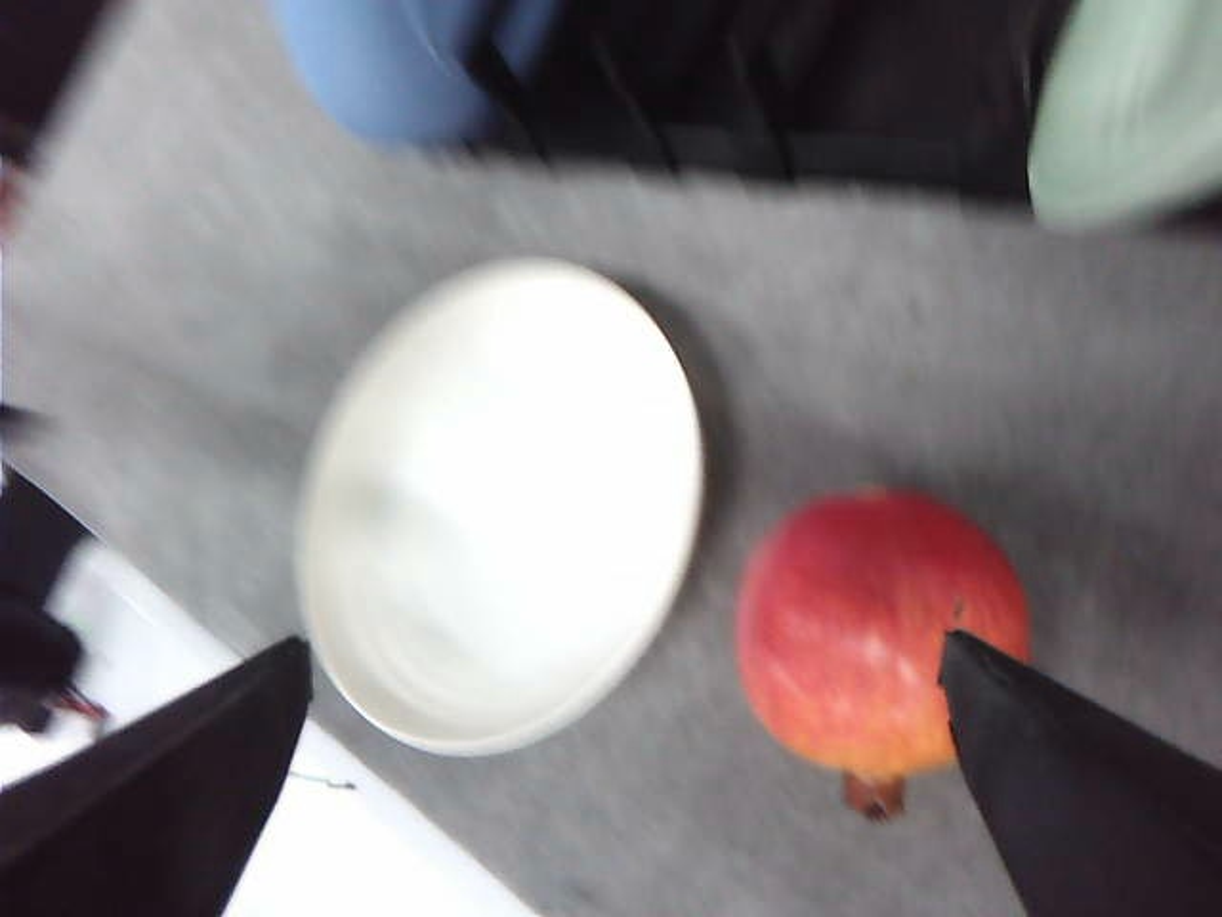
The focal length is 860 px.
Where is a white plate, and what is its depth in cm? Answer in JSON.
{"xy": [506, 472], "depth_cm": 38.7}
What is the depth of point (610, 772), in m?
0.325
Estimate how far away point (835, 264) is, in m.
0.339
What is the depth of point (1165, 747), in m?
0.087
